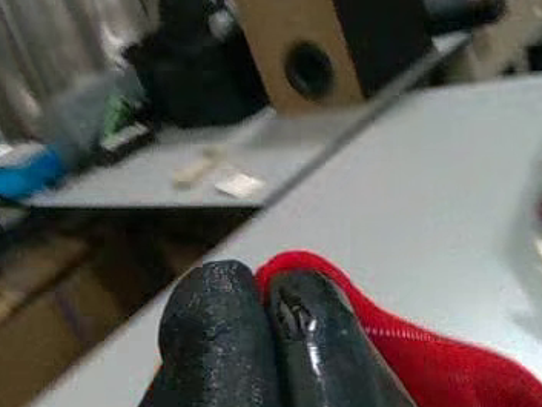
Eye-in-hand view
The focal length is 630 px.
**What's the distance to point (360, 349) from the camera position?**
In this image, the depth of point (360, 349) is roughly 7.2 centimeters.

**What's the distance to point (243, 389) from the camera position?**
In this image, the depth of point (243, 389) is roughly 6.3 centimeters.

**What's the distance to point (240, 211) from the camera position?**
In this image, the depth of point (240, 211) is roughly 90.0 centimeters.

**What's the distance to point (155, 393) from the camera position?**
In this image, the depth of point (155, 393) is roughly 6.7 centimeters.

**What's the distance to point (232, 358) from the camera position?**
In this image, the depth of point (232, 358) is roughly 6.7 centimeters.

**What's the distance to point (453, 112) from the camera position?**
In this image, the depth of point (453, 112) is roughly 92.1 centimeters.

